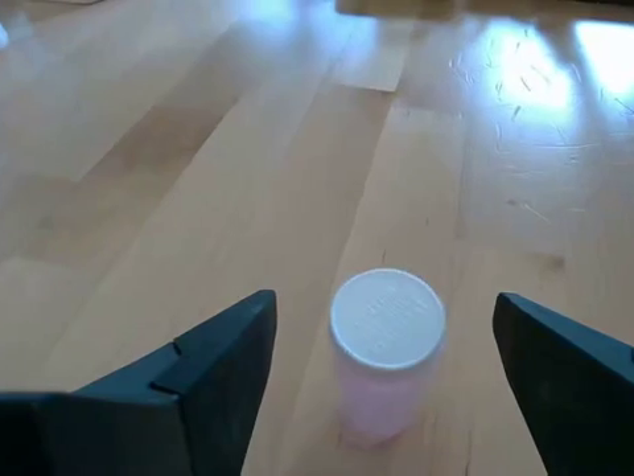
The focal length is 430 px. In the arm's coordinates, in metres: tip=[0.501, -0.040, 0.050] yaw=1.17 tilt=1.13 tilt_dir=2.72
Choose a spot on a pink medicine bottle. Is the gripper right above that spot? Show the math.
Pink medicine bottle: pixel (383, 357)
Spot straight below the gripper: (386, 316)
Error right in the image ≈ -0.003 m
Error up in the image ≈ -0.016 m
Image right, in the arm's axes = (cos(yaw), sin(yaw)) = (cos(1.17), sin(1.17)) = (0.390, 0.921)
Image up, in the arm's axes = (-sin(yaw), cos(yaw)) = (-0.921, 0.390)
Move = error right × image right + error up × image up = -0.003 × (0.390, 0.921) + (-0.016) × (-0.921, 0.390) = (0.014, -0.009) m
Target = tip + move = (0.501, -0.040) + (0.014, -0.009) = (0.515, -0.049) m
Distance to move = √(0.014² + (-0.009)²) = 0.017 m
Lined up (within 0.02 m)? 0.017 < 0.02, so yes
